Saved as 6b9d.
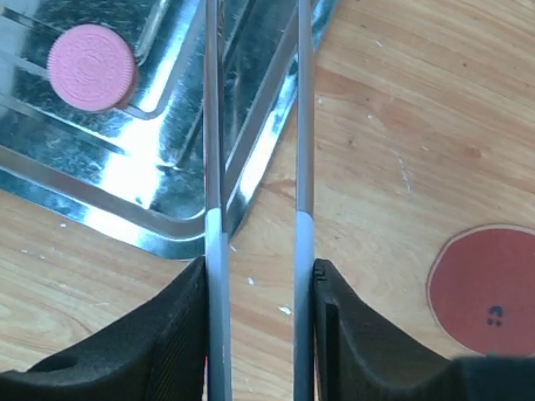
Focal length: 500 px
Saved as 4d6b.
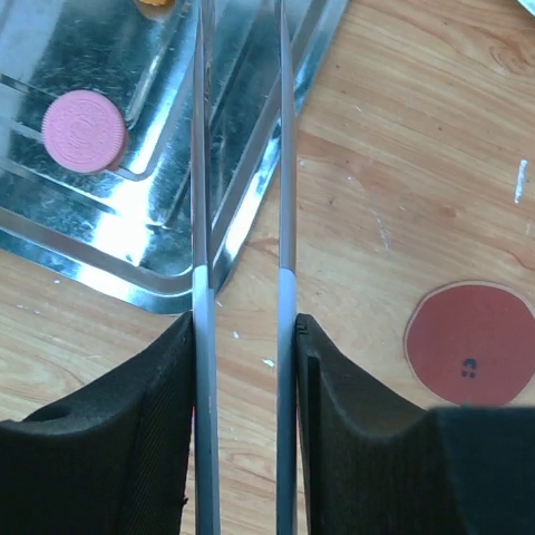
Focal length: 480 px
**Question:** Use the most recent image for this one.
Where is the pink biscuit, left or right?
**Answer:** Left.

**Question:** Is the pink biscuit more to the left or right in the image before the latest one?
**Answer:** Left.

